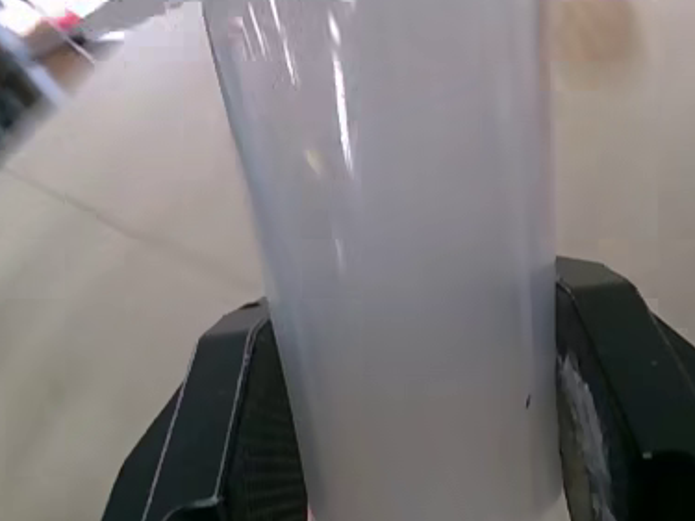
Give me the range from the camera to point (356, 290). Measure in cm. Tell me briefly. Approximately 7.7 cm.
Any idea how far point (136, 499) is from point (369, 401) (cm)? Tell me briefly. About 2.8 cm.
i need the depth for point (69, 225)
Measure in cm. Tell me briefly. 50.9 cm.
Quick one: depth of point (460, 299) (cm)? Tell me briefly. Its depth is about 7.7 cm.
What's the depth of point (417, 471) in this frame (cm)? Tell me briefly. Its depth is about 8.4 cm.
